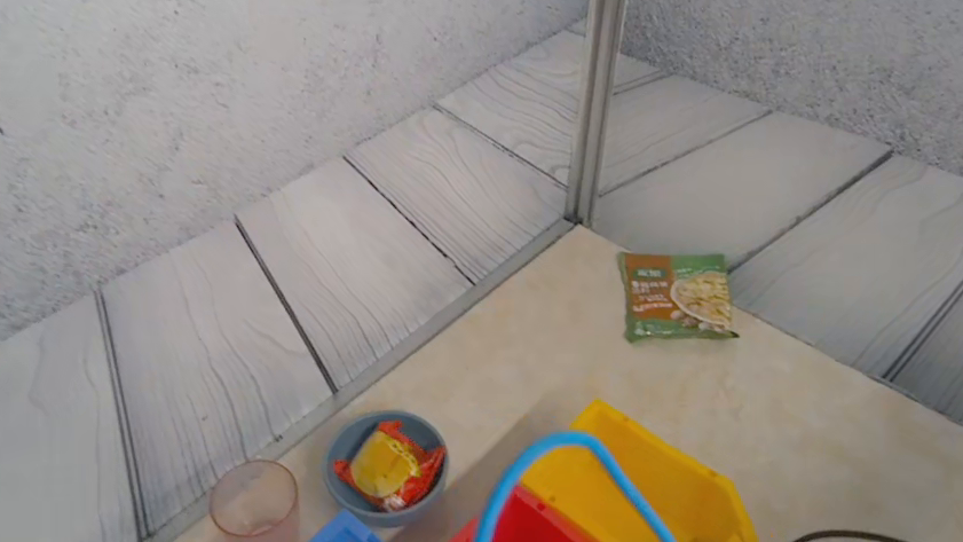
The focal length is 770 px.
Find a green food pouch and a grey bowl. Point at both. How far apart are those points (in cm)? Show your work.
Green food pouch: pixel (675, 288), depth ≈ 90.9 cm
Grey bowl: pixel (354, 431), depth ≈ 73.6 cm
Gap in the image plane ≈ 38.5 cm
Depth gap = 90.9 − 73.6 = 17.3 cm
Total distance = √(gap in the image plane² + depth gap²) = √(38.5² + 17.3²) = 42.2 cm
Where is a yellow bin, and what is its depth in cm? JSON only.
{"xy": [697, 503], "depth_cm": 66.6}
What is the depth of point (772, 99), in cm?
81.7
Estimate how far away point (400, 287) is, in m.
0.842
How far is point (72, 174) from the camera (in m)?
0.504
